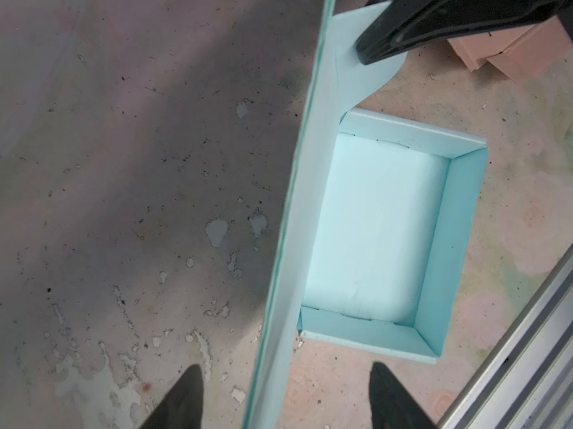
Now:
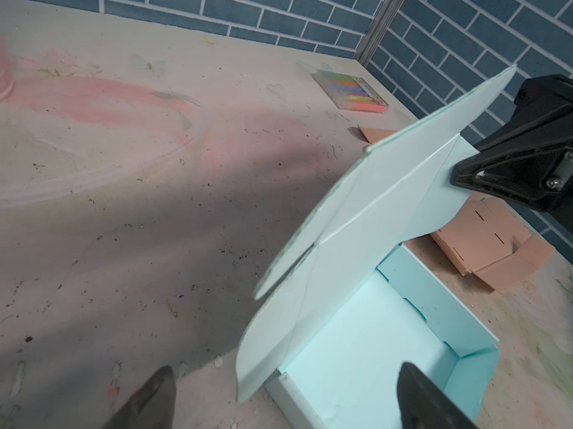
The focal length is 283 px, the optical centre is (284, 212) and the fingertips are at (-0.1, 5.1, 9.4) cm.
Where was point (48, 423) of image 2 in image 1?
[90, 332]
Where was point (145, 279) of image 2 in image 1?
[106, 217]
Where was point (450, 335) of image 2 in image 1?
[436, 149]
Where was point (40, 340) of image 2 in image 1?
[56, 288]
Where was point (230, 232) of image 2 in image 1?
[165, 134]
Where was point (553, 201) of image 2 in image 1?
[555, 6]
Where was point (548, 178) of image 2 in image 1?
out of view
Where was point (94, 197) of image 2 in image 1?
[22, 153]
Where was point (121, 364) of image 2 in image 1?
[118, 286]
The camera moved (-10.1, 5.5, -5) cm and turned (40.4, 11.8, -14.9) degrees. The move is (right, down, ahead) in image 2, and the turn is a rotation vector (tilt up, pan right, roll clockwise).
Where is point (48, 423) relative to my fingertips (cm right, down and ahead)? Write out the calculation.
Same point in image 1: (90, 332)
Lens distortion: small
With the camera's turn undone = (90, 332) rotated by (-40.4, -11.8, 14.9) degrees = (-426, 722)
Parallax in x = -426 - 48 = -474 px
Pixels from centre = -426 - 284 = -710 px
Depth = (focal length * move right - pixels from centre * move ahead) / parallax = (283 * (-10.1) - (-710) * (-5)) / (-474) = (-2858.3 - 3550) / (-474) = -6408.3 / (-474) = 13.5 cm
Right of the camera ≈ -11.3 cm
Down from the camera ≈ 9.4 cm
From the fingertips = (right, down, depth) - fingertips = (-11.3, 9.4, 13.5) - (-0.1, 5.1, 9.4) = (-11.2, 4.3, 4.1) cm
Between the fingers? no
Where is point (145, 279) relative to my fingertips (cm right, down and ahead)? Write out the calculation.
Same point in image 1: (106, 217)
Lens distortion: small
With the camera's turn undone = (106, 217) rotated by (-40.4, -11.8, 14.9) degrees = (-84, 395)
Parallax in x = -84 - 145 = -229 px
Pixels from centre = -84 - 284 = -368 px
Depth = (focal length * move right - pixels from centre * move ahead) / parallax = (283 * (-10.1) - (-368) * (-5)) / (-229) = (-2858.3 - 1840) / (-229) = -4698.3 / (-229) = 20.5 cm
Right of the camera ≈ -10.0 cm
Down from the camera ≈ 4.5 cm
From the fingertips = (right, down, depth) - fingertips = (-10.0, 4.5, 20.5) - (-0.1, 5.1, 9.4) = (-9.9, -0.6, 11.1) cm
Between the fingers? no
